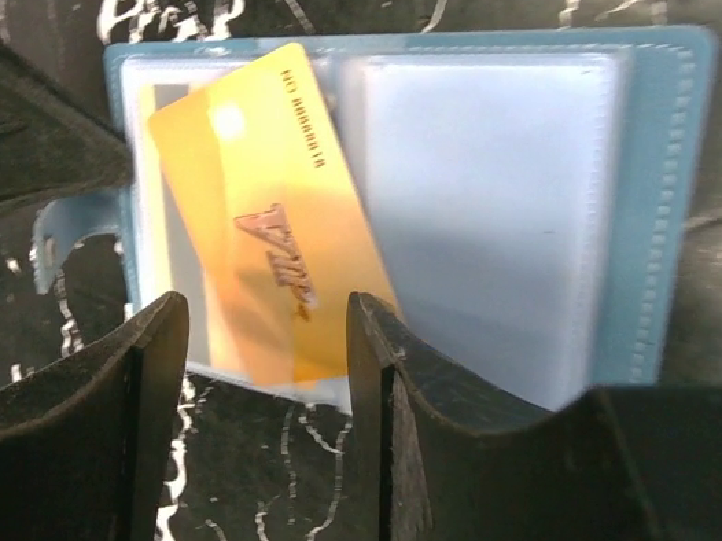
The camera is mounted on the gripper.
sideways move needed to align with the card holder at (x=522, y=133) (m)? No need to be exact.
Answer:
0.06 right
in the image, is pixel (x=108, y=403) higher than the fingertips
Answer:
No
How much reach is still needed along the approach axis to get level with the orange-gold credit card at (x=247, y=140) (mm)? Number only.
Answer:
36
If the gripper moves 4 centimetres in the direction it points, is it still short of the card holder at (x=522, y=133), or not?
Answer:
No
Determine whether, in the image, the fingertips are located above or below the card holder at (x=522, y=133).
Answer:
Below
